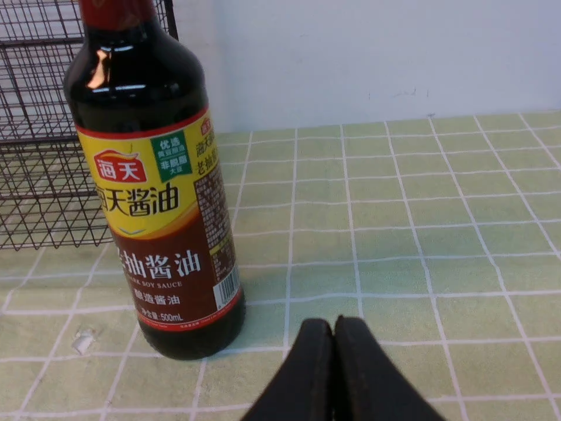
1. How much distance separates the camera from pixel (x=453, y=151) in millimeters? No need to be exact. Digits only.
516
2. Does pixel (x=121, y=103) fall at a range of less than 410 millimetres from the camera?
yes
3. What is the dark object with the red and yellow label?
A bottle of soy sauce.
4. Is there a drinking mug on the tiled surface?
No, there is no mug on the tiled surface.
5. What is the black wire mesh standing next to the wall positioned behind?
The bottle.
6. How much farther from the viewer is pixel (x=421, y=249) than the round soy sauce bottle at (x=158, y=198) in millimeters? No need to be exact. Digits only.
153
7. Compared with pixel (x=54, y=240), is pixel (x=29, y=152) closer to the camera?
no
